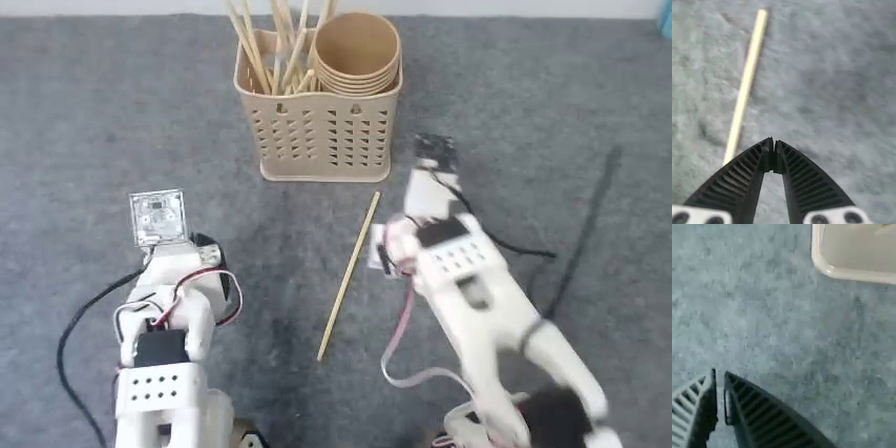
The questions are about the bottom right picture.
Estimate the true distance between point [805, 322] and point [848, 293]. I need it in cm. 3.6 centimetres.
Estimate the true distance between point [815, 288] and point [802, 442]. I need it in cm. 14.2 centimetres.
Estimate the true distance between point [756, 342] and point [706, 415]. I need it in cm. 9.3 centimetres.
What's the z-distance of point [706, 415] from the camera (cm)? 10.8 centimetres.
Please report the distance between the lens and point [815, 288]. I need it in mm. 219 millimetres.
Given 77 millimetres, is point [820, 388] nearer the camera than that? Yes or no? No.
